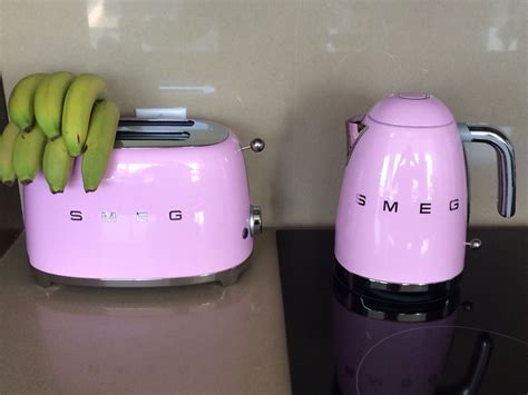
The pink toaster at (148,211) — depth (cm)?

120.7 cm

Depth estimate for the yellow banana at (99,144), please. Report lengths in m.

1.163 m

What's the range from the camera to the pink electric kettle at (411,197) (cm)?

118.1 cm

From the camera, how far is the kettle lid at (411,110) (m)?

1.173 m

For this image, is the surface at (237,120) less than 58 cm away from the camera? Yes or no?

no

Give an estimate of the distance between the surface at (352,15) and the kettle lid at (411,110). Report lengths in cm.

21.7 cm

